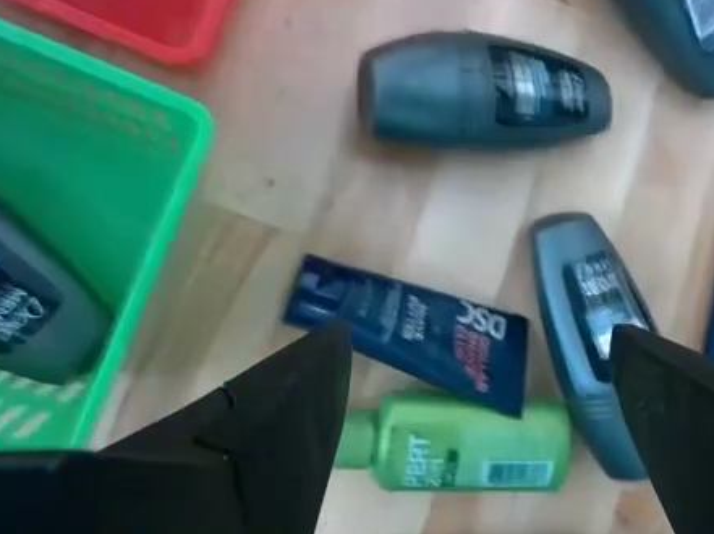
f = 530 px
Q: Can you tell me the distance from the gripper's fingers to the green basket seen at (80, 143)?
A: 17.3 cm
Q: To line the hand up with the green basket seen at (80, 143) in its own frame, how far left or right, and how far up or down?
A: left: 14.1 cm, up: 2.8 cm
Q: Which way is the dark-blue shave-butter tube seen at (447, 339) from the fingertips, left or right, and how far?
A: left: 0.6 cm
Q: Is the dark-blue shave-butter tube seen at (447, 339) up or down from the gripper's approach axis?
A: down
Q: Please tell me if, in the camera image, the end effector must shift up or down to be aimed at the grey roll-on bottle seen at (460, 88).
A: up
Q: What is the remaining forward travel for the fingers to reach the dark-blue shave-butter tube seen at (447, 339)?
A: 8.9 cm
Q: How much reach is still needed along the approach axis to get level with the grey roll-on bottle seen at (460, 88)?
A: 9.9 cm
